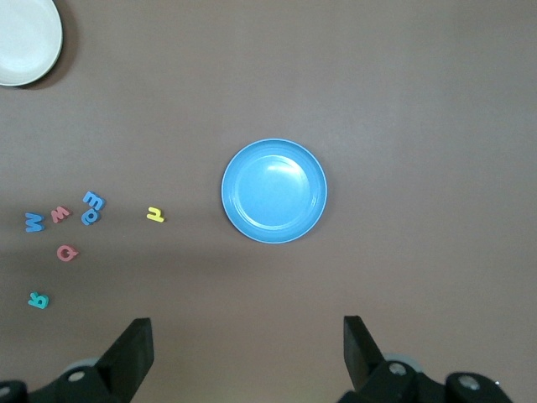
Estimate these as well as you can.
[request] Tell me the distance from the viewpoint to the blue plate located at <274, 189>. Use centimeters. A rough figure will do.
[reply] The depth is 63 centimeters.
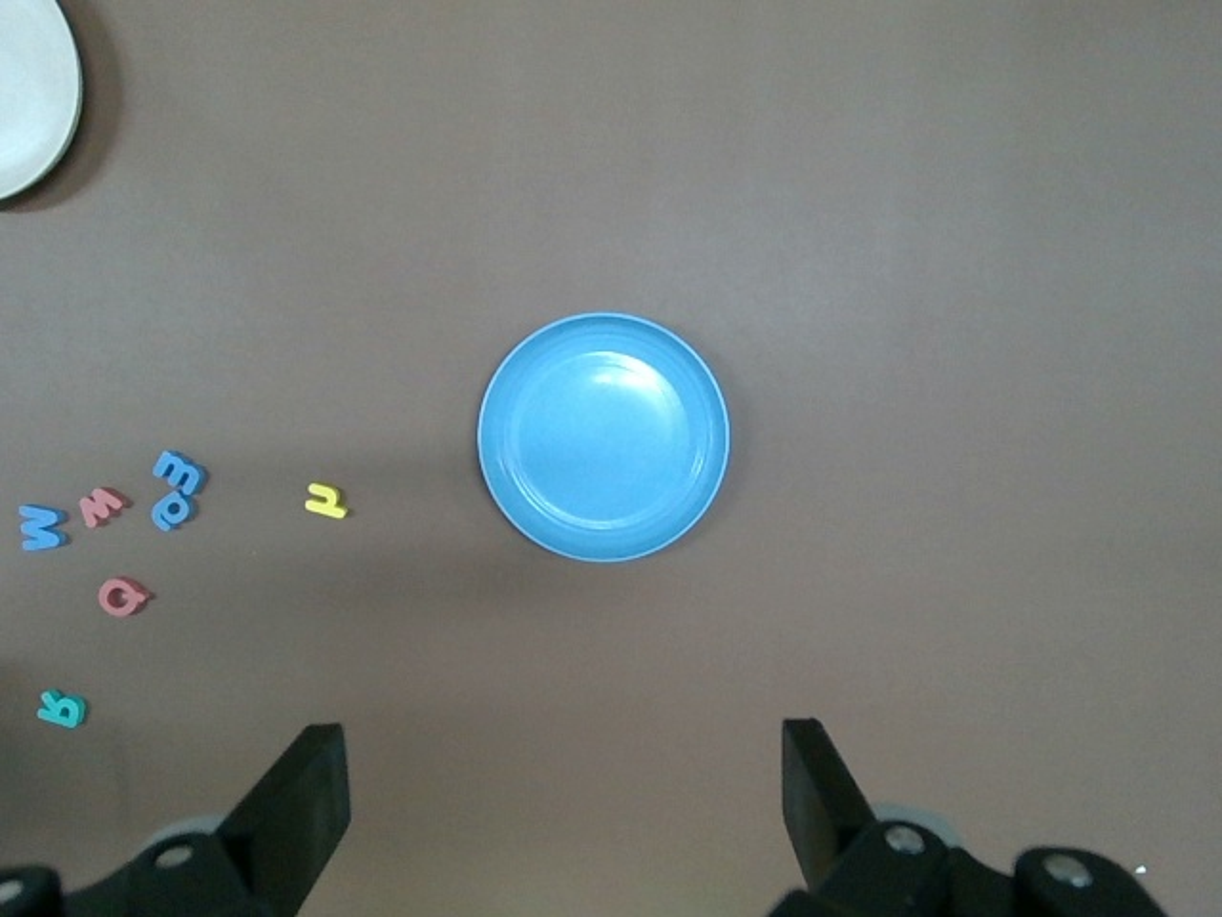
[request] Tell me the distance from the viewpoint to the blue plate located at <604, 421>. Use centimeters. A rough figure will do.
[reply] The depth is 60 centimeters.
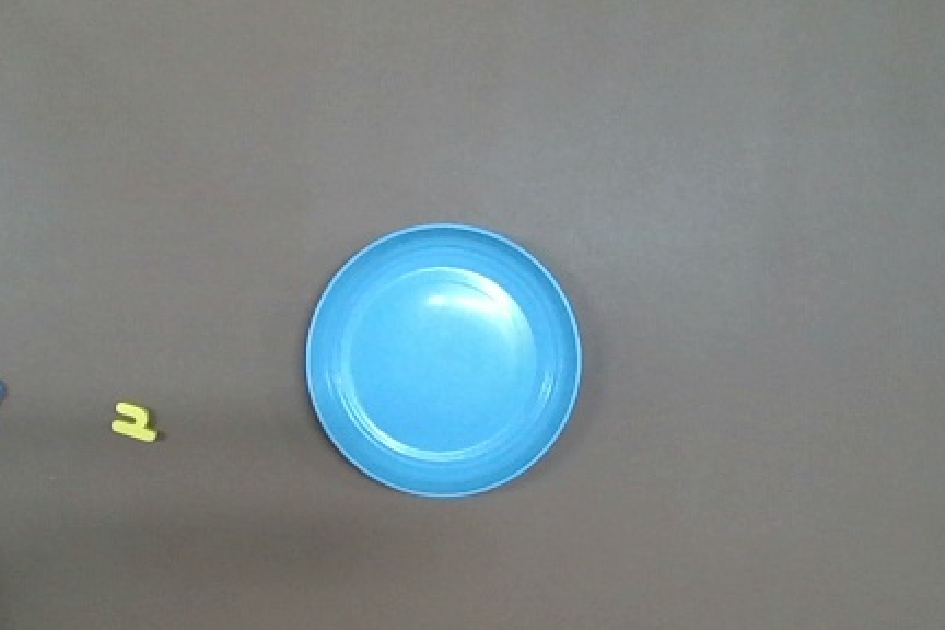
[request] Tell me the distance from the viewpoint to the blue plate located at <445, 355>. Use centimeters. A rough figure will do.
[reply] The depth is 63 centimeters.
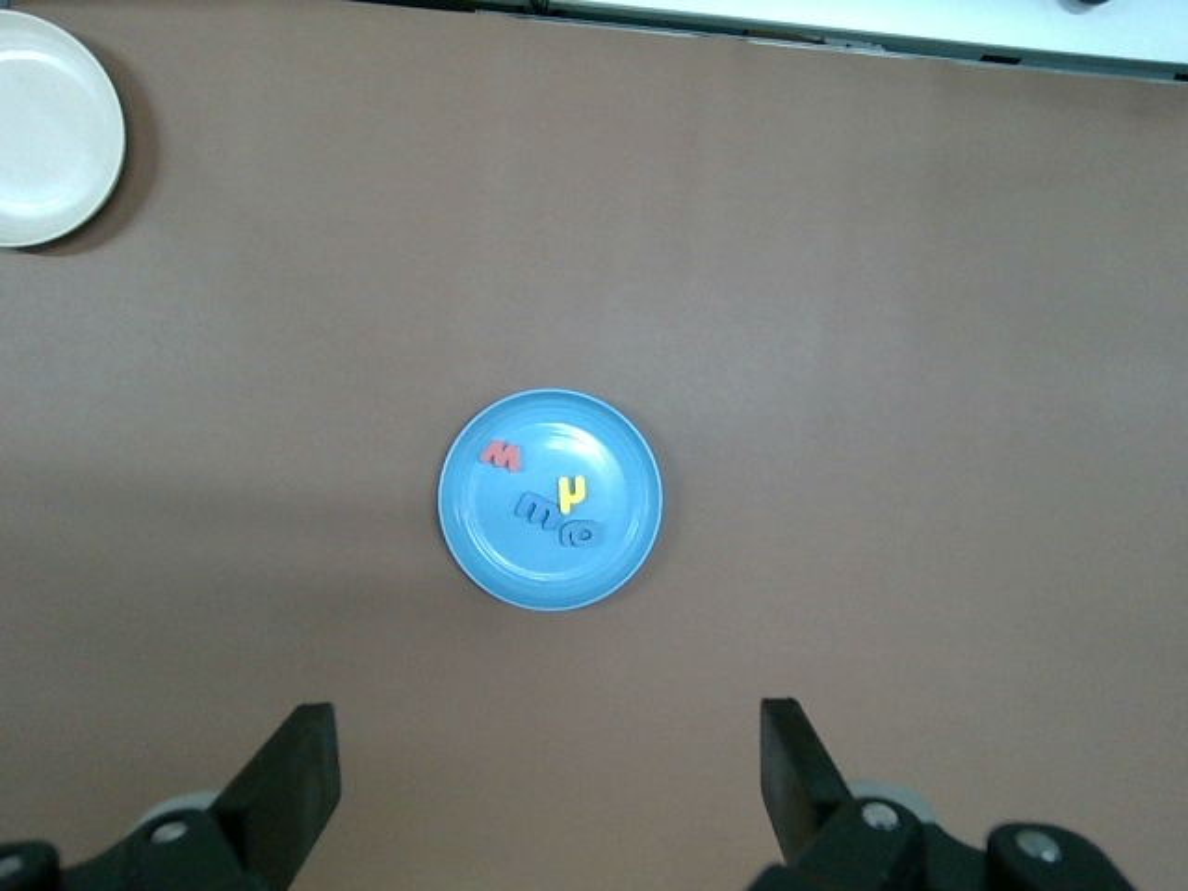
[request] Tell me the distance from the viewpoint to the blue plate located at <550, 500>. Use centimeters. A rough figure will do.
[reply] The depth is 65 centimeters.
